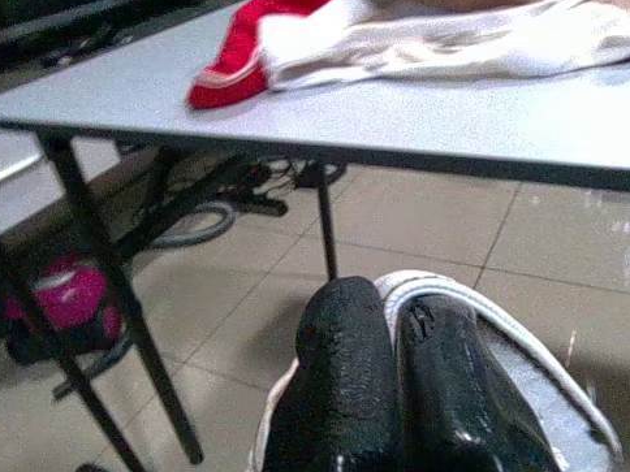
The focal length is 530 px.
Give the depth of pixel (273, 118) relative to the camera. Estimated at 45.8 centimeters.
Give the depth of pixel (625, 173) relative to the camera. Estimated at 30.5 centimeters.
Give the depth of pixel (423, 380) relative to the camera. Estimated at 6.6 centimeters.
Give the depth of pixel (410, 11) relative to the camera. Estimated at 50.7 centimeters.
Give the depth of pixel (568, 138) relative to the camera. Estimated at 34.6 centimeters.
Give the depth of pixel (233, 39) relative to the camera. Estimated at 52.9 centimeters.
